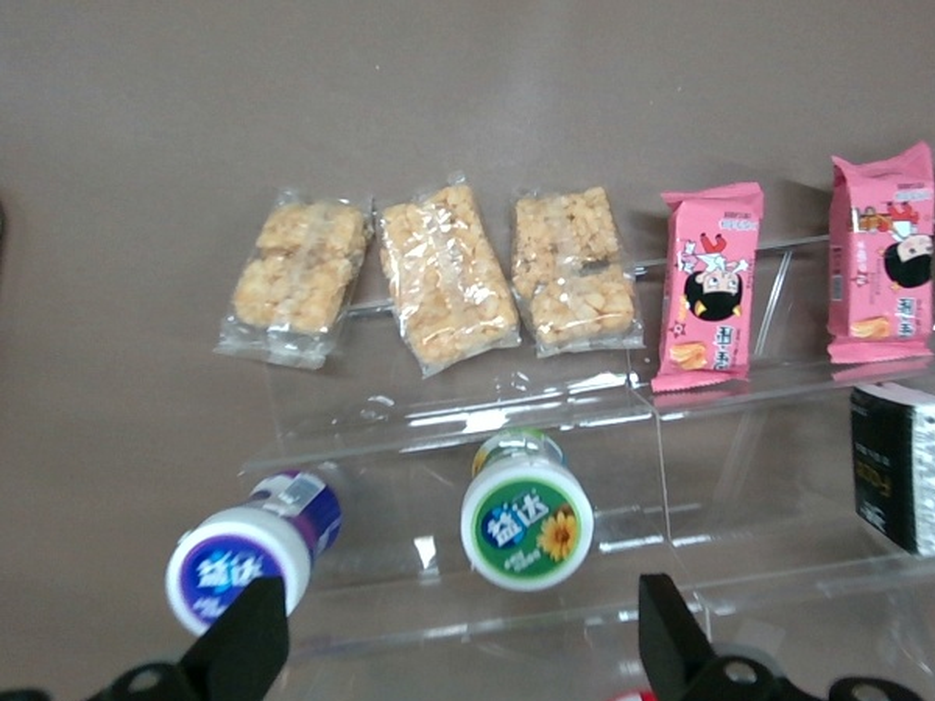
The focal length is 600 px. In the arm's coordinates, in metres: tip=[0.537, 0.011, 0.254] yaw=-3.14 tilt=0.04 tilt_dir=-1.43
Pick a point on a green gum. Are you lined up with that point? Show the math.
Green gum: at (529, 521)
Spot straight below the gripper: (484, 482)
Error right in the image ~ 0.018 m
Error up in the image ~ -0.016 m
Image right, in the arm's axes = (cos(yaw), sin(yaw)) = (cos(-3.14), sin(-3.14)) = (-1.000, -0.002)
Image up, in the arm's axes = (-sin(yaw), cos(yaw)) = (0.002, -1.000)
Move = error right * image right + error up * image up = 0.018 * (-1.000, -0.002) + (-0.016) * (0.002, -1.000) = (-0.018, 0.016) m
New position = tip + move = (0.537, 0.011) + (-0.018, 0.016) = (0.519, 0.027) m
Length of the move = sqrt((-0.018)**2 + 0.016**2) = 0.024 m
Lined up (within 0.02 m)? 0.024 >= 0.02, so no
